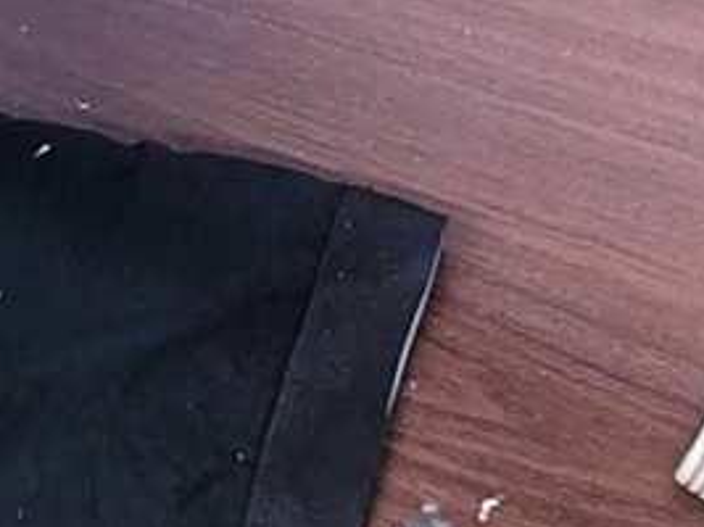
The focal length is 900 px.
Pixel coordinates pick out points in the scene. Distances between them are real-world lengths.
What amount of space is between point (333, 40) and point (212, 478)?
158mm

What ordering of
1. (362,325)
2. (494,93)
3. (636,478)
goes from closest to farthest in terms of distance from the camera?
1. (636,478)
2. (362,325)
3. (494,93)

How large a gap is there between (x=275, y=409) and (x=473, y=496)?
60 millimetres

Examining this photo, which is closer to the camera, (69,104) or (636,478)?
(636,478)

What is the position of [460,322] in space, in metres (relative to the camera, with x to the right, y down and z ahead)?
(0.031, 0.017, 0.258)

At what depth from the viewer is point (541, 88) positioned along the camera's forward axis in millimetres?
290

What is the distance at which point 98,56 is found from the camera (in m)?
0.321

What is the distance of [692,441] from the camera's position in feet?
0.769

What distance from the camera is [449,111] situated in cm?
29.1

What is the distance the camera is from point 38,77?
0.320 metres

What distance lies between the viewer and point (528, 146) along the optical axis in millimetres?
281

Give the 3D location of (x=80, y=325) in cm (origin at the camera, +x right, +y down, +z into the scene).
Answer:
(-8.2, 2.0, 26.3)

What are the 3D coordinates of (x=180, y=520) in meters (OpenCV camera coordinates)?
(-0.044, 0.071, 0.236)

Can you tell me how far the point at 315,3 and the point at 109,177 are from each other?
4.14 inches

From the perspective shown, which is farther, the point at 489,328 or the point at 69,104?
the point at 69,104

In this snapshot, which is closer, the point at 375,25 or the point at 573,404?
the point at 573,404

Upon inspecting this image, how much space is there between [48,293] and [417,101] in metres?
0.135

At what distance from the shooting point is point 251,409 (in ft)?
0.817

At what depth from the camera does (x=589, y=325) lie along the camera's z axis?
253 mm

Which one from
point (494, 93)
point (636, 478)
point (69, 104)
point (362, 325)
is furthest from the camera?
point (69, 104)

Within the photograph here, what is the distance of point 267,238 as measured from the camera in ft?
0.856

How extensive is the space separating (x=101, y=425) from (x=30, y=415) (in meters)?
0.023

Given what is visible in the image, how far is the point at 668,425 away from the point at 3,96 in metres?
0.259
